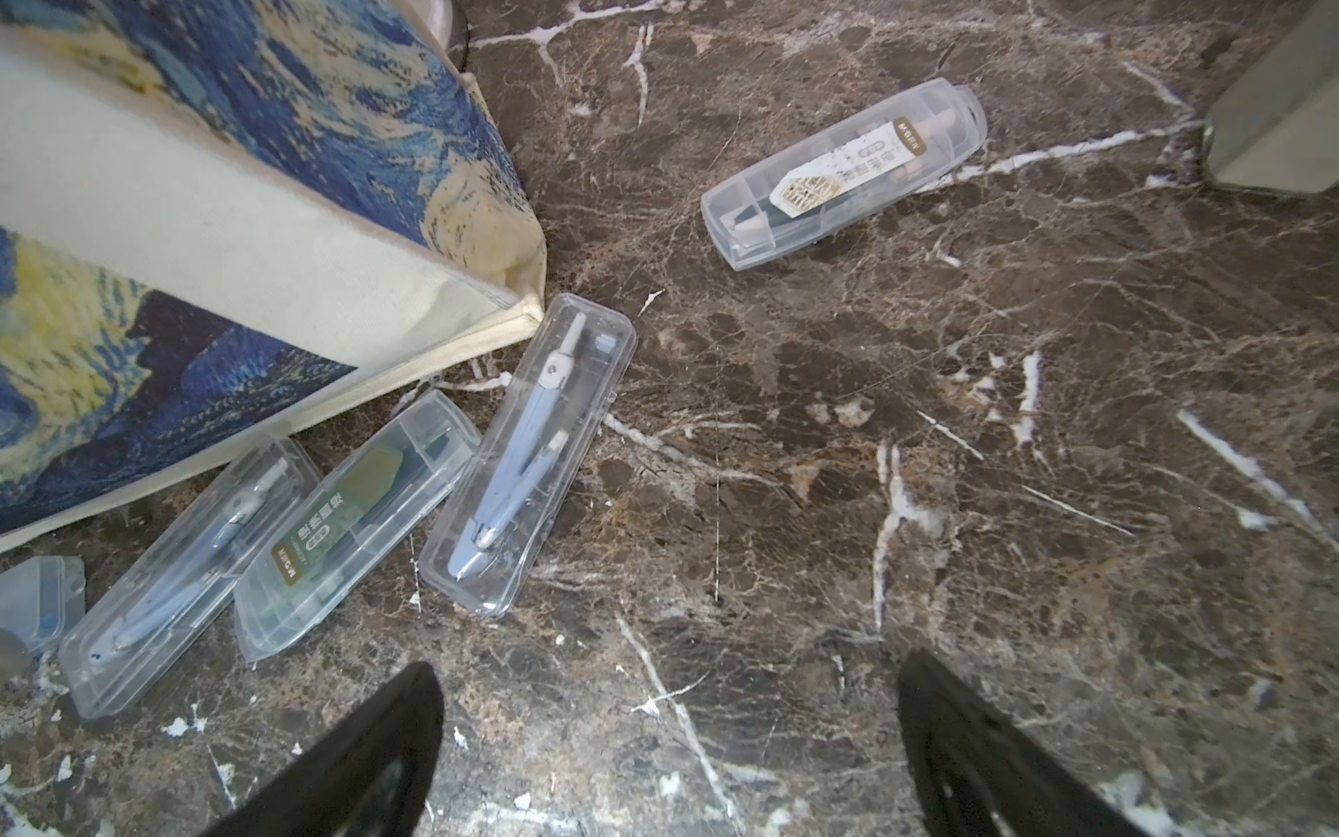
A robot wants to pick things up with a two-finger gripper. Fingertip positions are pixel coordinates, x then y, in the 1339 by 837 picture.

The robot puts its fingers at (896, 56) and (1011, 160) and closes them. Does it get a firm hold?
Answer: No

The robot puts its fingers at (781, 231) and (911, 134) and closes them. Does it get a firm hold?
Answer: No

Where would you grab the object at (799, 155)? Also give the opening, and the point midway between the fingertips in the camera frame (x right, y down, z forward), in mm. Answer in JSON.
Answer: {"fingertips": [[799, 126], [883, 252]], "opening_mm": 80, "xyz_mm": [85, -106, 232]}

